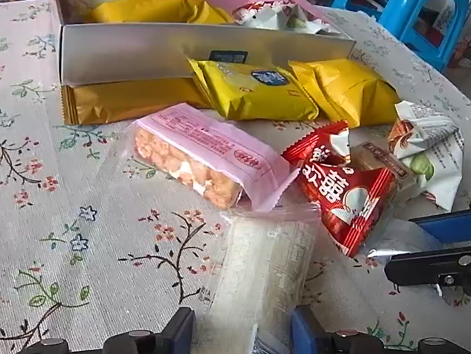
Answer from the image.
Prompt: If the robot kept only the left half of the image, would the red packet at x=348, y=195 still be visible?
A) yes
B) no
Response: B

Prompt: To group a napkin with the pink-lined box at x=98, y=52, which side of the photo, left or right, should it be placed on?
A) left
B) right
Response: A

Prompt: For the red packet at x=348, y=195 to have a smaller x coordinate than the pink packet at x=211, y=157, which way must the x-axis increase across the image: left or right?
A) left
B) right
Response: A

